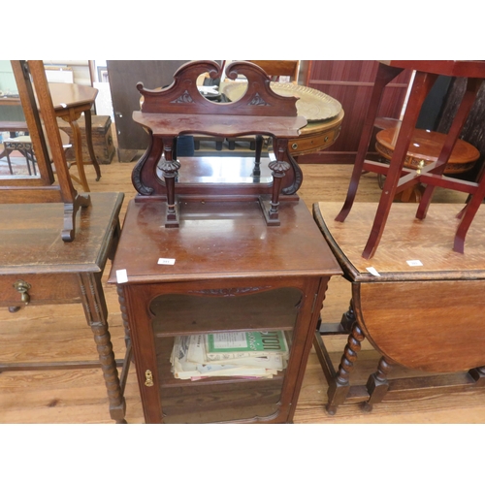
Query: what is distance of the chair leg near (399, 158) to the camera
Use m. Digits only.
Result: 1.26
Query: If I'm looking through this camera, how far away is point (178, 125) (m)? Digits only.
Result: 1.27
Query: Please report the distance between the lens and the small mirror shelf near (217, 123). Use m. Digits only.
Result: 1.30
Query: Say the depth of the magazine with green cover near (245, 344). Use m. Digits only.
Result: 1.50
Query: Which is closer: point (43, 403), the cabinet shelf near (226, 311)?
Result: cabinet shelf near (226, 311)
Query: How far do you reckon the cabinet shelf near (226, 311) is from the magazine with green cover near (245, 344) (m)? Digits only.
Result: 0.15
